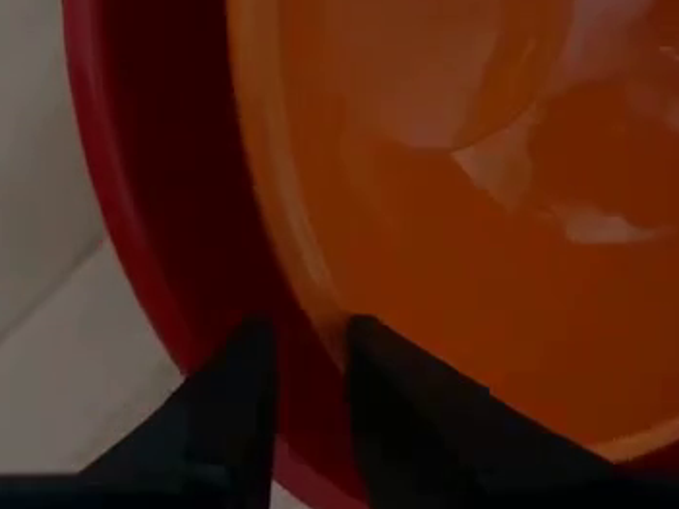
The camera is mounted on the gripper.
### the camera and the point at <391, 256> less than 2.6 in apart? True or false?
false

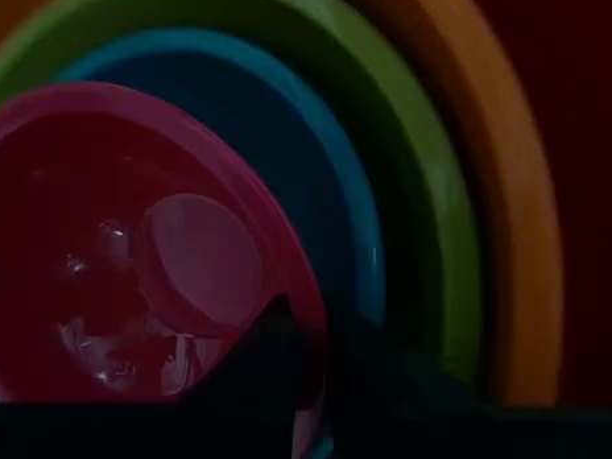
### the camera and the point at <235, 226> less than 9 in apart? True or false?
true

